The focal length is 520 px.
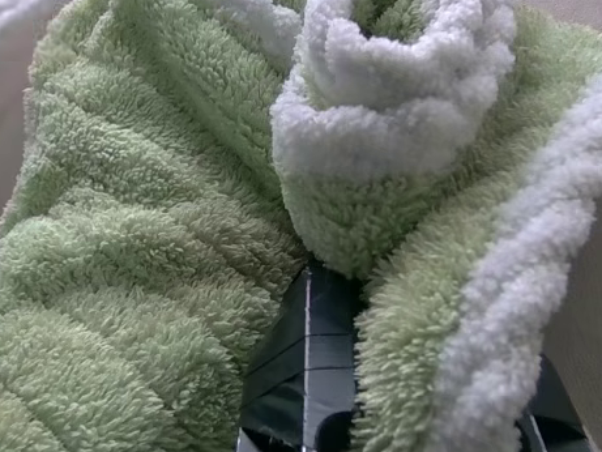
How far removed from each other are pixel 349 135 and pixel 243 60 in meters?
0.04

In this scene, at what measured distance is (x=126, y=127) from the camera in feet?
0.32

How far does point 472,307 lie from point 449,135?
0.066 ft

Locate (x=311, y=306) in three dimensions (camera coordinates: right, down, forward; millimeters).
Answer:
(1, 11, 69)

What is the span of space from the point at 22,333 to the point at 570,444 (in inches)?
2.95

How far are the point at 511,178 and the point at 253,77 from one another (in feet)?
0.16

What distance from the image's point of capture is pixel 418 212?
67 millimetres

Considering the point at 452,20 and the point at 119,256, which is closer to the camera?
the point at 452,20

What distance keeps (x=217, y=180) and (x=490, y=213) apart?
5.0cm

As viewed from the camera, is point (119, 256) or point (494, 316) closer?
point (494, 316)

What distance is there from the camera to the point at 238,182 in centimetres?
9.3

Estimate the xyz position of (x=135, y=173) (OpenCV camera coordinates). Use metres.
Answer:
(-0.029, -0.009, 0.092)

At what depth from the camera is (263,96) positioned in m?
0.09

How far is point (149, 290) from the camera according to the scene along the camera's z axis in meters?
0.08

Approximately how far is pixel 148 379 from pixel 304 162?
0.04 meters

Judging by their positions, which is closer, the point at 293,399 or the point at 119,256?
the point at 293,399

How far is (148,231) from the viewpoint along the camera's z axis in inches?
3.31

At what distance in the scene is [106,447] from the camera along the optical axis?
6.7 centimetres

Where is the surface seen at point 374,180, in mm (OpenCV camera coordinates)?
(9, -6, 65)

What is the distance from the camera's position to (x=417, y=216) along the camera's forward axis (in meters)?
0.07

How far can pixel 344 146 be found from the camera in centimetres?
6.1
